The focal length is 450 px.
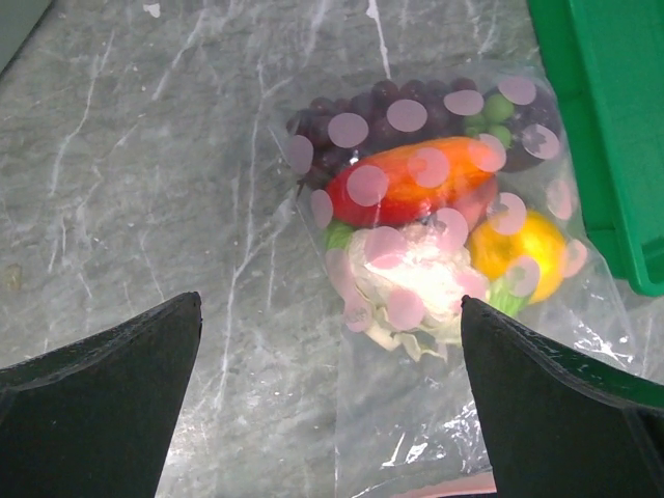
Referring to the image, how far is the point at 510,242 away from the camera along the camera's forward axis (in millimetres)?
276

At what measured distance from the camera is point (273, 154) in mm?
366

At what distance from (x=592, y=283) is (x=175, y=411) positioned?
42.2cm

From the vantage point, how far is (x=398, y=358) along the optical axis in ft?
1.267

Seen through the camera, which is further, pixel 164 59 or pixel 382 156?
pixel 164 59

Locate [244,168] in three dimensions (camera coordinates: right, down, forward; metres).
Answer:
(-0.070, -0.064, 0.362)

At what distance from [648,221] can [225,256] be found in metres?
0.416

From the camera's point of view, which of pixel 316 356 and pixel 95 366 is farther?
pixel 316 356

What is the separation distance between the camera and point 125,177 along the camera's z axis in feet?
1.128

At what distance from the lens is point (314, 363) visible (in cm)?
37.1

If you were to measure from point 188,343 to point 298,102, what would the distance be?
276mm

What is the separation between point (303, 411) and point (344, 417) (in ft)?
0.118

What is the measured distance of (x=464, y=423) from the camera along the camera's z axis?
39.8 cm

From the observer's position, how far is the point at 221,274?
357mm

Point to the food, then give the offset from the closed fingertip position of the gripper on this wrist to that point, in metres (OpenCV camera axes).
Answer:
(417, 223), offset (0.054, -0.034, 0.124)

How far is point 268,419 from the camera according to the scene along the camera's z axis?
364 mm

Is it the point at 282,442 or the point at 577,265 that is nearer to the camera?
the point at 577,265

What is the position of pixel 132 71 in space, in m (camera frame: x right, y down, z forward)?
(-0.152, -0.136, 0.346)
